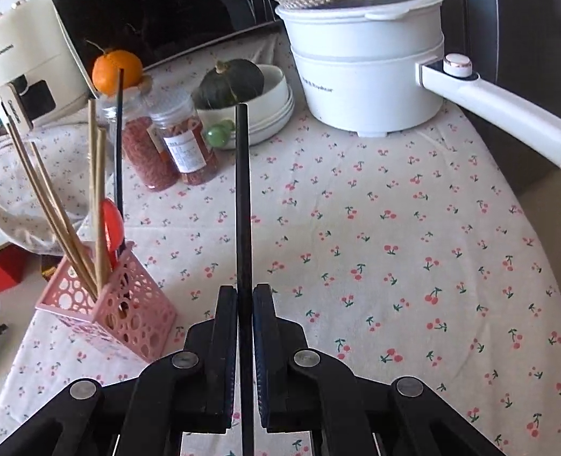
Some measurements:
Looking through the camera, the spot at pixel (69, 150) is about 22 inches away.
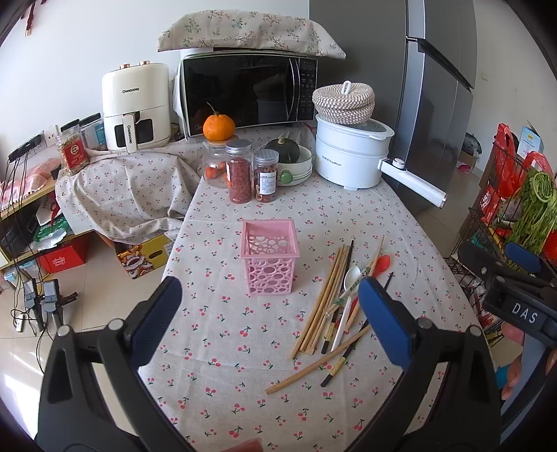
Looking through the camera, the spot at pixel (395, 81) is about 20 inches away.
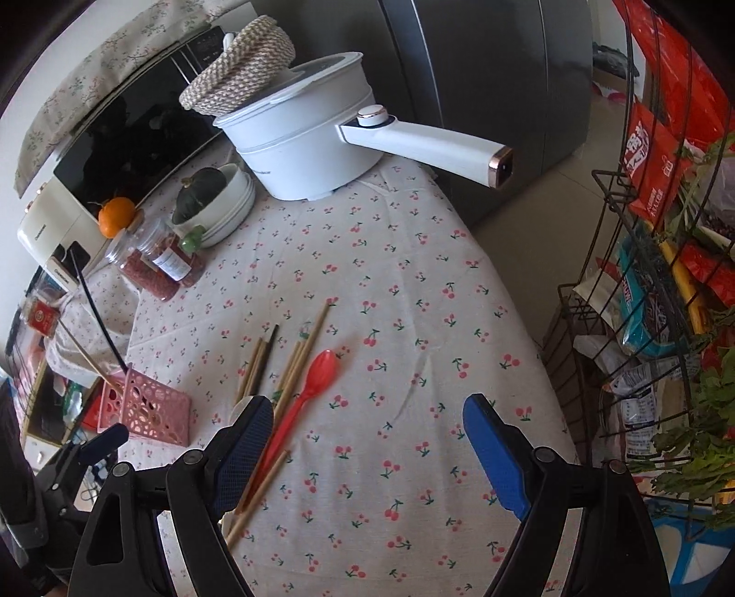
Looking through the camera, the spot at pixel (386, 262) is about 12 inches away.
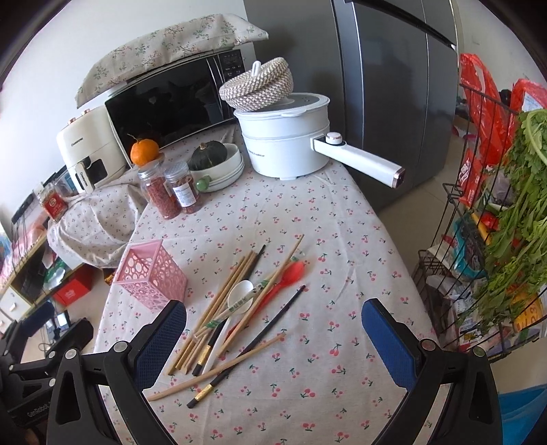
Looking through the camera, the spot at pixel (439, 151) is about 30 inches away.
